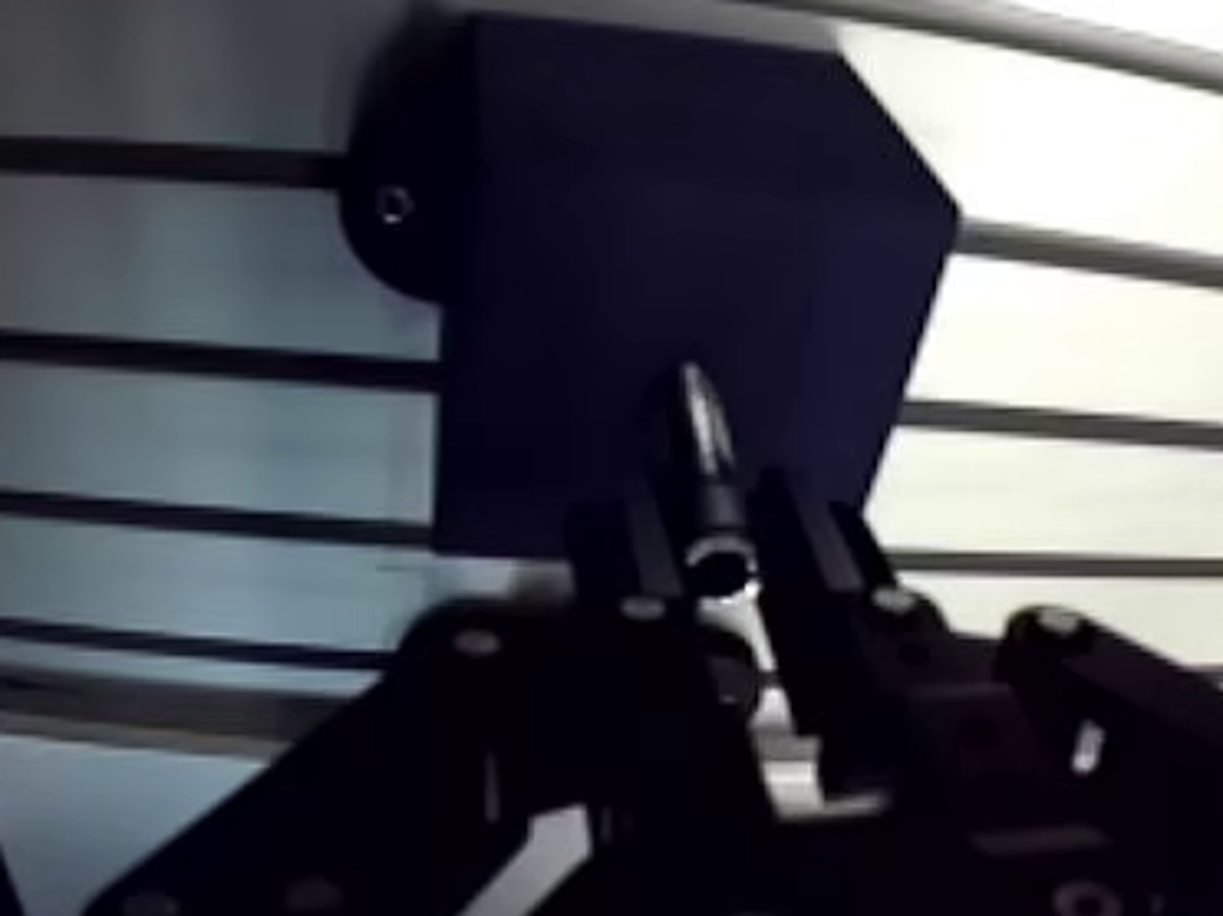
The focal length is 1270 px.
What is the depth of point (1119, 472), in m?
0.308
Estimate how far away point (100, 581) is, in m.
0.324
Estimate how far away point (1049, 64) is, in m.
0.237
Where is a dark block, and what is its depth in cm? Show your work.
Location: (700, 222)
Edge pixels: (441, 293), (947, 249)
Size in the image = √((947 - 441)² + (293 - 249)²) = 508 px
Actual size ≈ 7.8 cm
Distance = focal length · actual size / size in the image = 1270 · 7.8 / 508 = 19.5 cm
